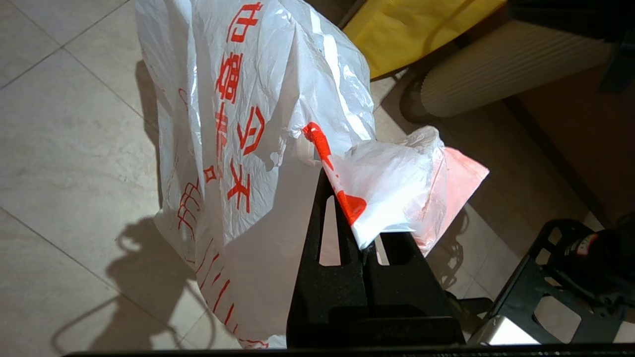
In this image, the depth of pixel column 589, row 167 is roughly 107 cm.
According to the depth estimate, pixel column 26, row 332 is 63 cm from the camera.
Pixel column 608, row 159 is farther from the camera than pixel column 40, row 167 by 33 cm.
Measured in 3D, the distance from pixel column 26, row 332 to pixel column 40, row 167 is 32 cm.
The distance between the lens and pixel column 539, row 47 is 59 cm.
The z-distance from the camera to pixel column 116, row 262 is 69 cm.
